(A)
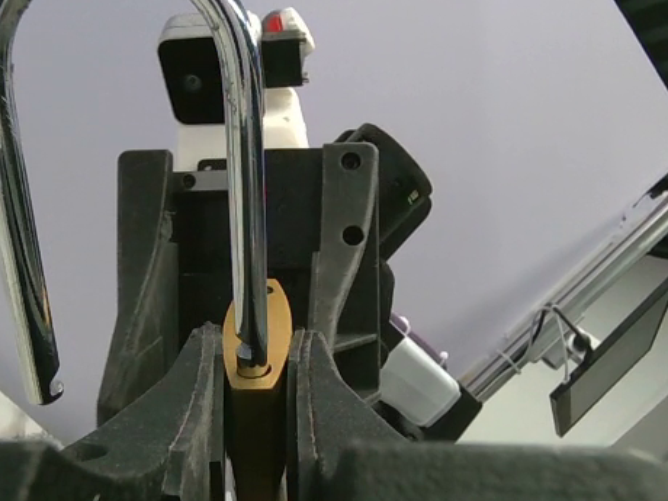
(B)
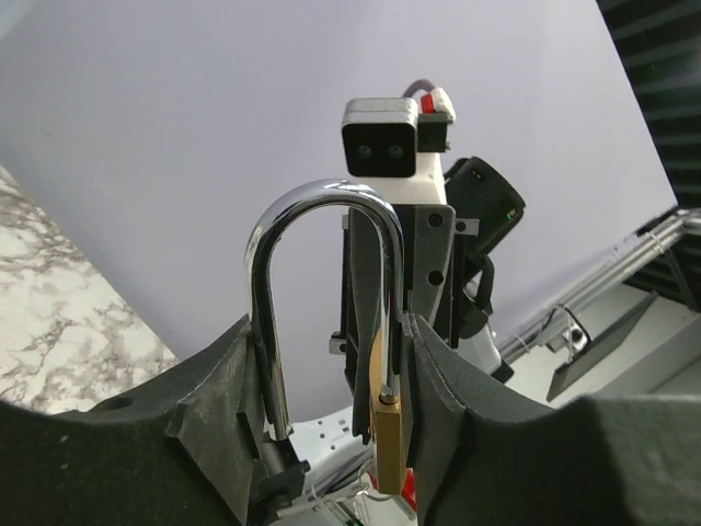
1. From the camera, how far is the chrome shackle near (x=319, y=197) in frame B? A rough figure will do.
11 centimetres
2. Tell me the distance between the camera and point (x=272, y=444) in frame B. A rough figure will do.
49 centimetres
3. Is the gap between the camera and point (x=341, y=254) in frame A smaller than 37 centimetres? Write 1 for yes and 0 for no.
1
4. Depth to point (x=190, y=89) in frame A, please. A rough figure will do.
24 centimetres
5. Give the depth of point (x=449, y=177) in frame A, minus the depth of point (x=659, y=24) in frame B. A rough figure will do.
-109 centimetres
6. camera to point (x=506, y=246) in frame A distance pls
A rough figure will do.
81 centimetres
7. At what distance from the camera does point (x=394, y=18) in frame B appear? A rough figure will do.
68 centimetres
